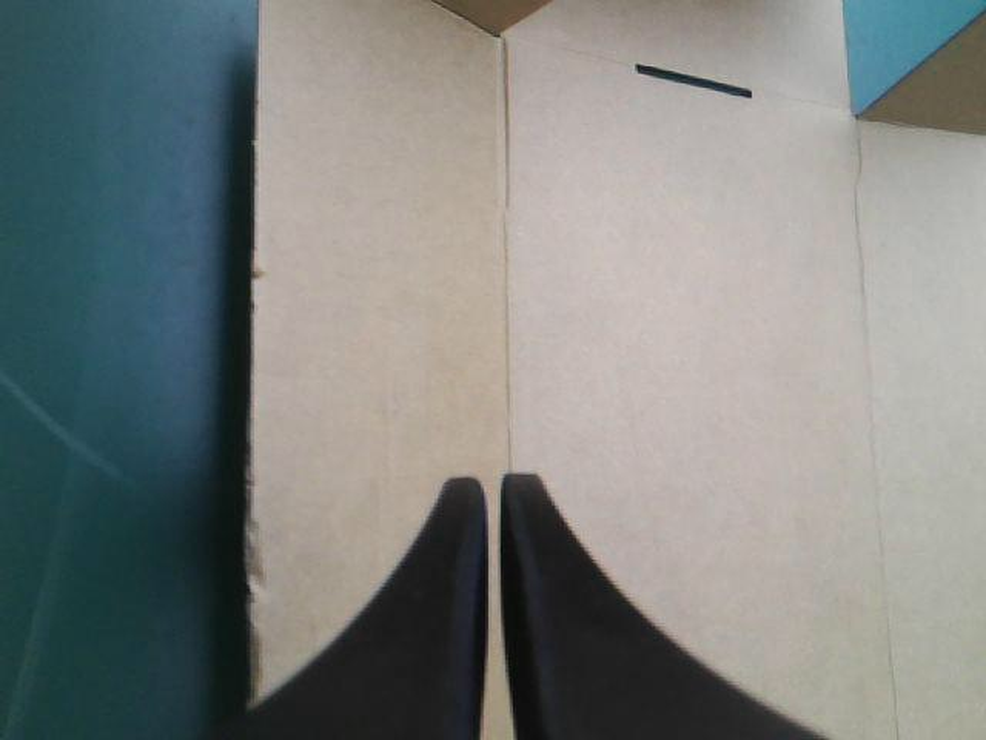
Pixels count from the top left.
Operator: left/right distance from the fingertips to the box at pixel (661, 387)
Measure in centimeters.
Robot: 6.7 cm to the right
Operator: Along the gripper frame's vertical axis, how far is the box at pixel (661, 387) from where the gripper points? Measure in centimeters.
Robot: 5.1 cm down
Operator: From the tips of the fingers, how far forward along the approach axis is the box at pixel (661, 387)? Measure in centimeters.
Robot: about 16.3 cm
